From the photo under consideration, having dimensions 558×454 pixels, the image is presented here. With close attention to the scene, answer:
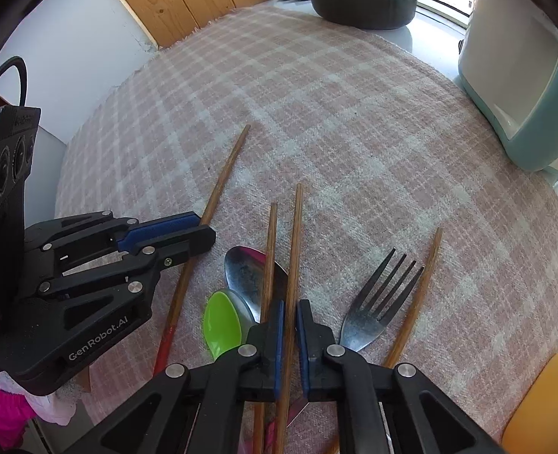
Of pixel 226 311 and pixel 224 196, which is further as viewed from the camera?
pixel 224 196

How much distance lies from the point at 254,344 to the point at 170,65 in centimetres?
41.2

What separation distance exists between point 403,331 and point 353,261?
49 millimetres

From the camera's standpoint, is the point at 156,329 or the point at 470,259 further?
the point at 156,329

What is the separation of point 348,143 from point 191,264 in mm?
137

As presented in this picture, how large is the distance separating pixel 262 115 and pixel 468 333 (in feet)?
0.711

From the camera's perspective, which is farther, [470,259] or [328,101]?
[328,101]

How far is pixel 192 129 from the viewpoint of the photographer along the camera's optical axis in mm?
197

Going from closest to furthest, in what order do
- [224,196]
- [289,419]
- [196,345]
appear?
[289,419], [196,345], [224,196]

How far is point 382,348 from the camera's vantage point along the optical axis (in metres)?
0.104

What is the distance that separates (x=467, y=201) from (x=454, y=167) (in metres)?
0.027

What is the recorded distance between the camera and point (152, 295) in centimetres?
9.3

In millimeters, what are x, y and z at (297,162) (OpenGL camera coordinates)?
(13, 44, -154)

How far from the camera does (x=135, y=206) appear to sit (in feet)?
0.612

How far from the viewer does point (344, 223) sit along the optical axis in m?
0.133

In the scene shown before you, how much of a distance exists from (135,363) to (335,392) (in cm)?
16.7

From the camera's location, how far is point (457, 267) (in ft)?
0.347

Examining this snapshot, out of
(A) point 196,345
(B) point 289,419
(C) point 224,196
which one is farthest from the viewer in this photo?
(C) point 224,196

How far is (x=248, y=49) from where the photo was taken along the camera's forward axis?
23.1 cm

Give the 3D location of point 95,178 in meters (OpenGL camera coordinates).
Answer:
(-0.245, 0.071, -0.233)

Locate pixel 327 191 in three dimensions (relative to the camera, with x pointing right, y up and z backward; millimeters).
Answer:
(31, 22, -142)

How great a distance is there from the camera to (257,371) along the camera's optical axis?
0.228ft

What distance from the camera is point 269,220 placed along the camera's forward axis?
0.144m
